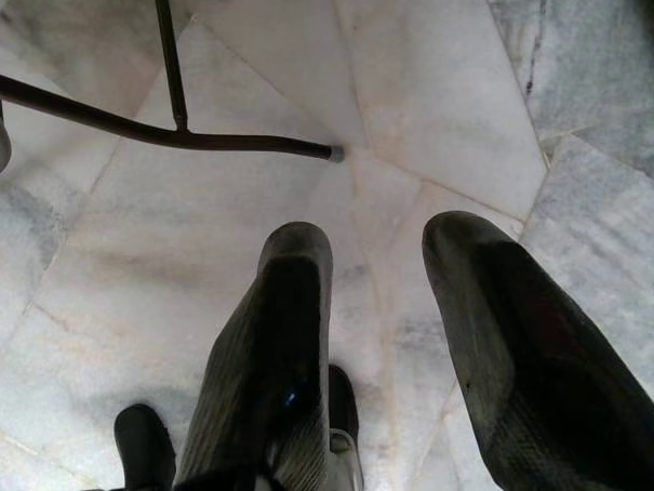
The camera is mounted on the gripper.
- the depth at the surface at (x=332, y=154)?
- 25.8 inches.
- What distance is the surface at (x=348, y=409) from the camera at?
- 24.0 inches.
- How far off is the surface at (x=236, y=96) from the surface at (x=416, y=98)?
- 11.3 inches.
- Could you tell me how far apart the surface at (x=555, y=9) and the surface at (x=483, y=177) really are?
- 12.4 inches.
